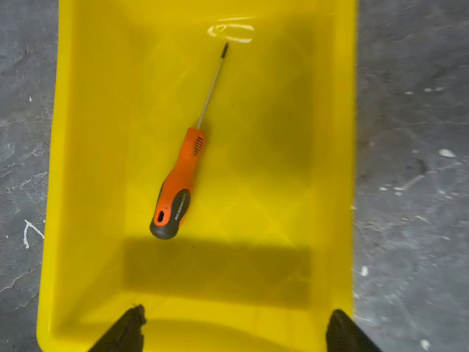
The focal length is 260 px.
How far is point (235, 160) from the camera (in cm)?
20.8
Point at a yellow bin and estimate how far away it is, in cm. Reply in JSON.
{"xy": [53, 184], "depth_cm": 15.5}
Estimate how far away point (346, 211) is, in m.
0.127
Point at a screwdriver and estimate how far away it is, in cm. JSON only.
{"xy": [180, 178], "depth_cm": 20.0}
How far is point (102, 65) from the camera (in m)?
0.187
